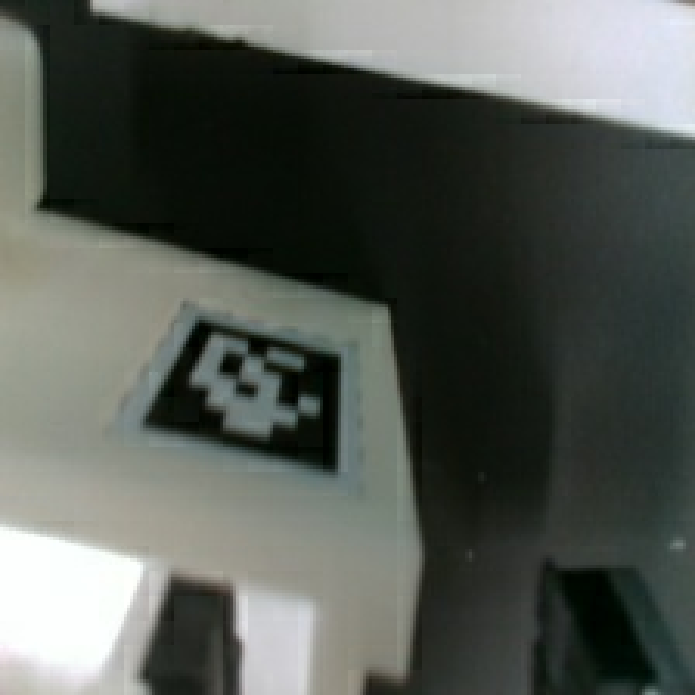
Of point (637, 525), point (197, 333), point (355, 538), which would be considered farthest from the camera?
point (637, 525)

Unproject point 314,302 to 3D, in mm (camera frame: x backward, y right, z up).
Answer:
(-82, -6, 4)

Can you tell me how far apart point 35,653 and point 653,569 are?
0.121 meters

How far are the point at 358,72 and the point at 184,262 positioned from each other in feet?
0.111

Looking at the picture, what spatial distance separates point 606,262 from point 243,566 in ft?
0.230

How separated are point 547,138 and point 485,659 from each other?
0.059 m

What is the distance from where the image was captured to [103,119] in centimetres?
8.1

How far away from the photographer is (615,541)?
95mm

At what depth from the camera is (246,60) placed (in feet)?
0.260

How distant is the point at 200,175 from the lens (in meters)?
0.083

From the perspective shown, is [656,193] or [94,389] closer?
[94,389]

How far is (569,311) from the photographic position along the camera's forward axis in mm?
87

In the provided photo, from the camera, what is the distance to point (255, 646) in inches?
3.80

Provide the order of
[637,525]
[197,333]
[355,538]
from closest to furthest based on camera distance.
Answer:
[355,538] → [197,333] → [637,525]

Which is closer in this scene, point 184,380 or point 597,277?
point 184,380

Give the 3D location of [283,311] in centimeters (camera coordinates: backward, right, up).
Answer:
(-7.7, -1.1, 0.3)

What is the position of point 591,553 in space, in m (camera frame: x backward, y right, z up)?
(-0.096, 0.046, -0.023)

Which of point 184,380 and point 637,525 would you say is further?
point 637,525

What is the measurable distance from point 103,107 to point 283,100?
2.9 cm

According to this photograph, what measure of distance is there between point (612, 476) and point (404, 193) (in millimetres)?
50

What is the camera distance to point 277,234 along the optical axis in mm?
84

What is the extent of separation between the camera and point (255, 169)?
82mm

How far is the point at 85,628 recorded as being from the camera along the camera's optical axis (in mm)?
95
